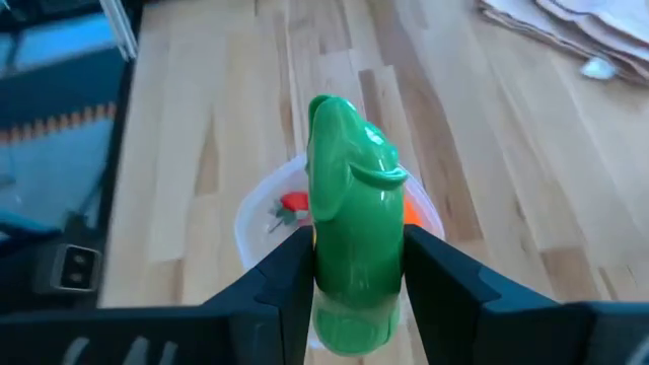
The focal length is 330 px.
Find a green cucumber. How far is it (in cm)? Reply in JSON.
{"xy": [349, 183], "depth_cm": 8.7}
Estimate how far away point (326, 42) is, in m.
0.438
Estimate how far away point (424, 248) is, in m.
0.086
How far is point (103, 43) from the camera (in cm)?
50.4
